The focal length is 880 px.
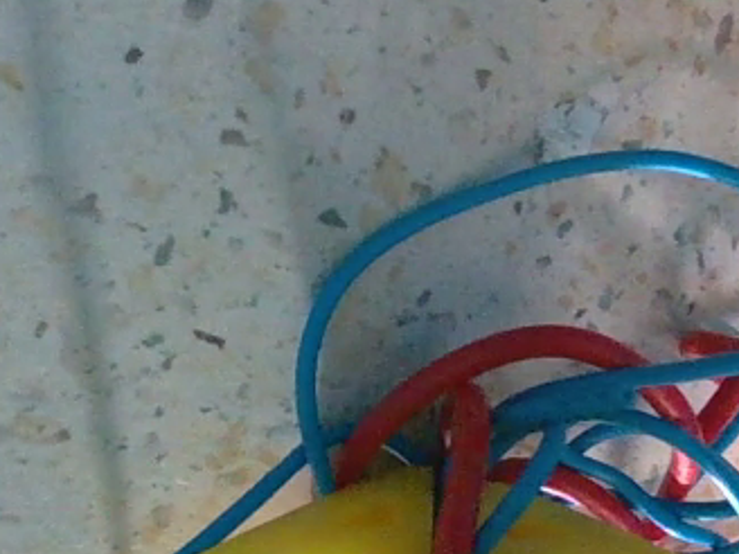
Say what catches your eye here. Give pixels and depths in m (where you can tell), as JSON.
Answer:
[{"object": "bench", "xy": [52, 3], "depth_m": 0.063}, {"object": "red cable", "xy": [508, 347]}]

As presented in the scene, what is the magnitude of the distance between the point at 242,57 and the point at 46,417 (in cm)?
3.5

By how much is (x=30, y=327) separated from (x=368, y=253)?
2.9 cm

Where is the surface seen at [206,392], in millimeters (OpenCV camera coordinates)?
(-15, 10, 82)

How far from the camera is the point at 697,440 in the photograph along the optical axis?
9.9cm

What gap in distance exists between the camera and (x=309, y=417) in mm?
86

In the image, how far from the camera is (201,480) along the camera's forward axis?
8.6cm

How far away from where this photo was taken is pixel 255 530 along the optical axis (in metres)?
0.080

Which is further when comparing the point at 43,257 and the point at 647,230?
the point at 647,230

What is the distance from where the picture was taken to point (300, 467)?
8.9 cm

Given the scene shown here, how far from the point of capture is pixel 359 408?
0.293 ft

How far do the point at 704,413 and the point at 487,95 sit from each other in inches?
2.07

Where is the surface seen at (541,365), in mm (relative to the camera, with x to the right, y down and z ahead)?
(19, 10, 96)

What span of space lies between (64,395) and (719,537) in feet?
0.272

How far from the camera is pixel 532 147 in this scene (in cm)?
8.3

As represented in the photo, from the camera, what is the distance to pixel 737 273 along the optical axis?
0.329 feet
